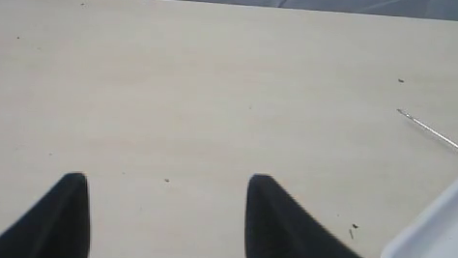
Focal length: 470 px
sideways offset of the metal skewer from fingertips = 9.6 in to the right.
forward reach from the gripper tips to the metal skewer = 11.1 in.
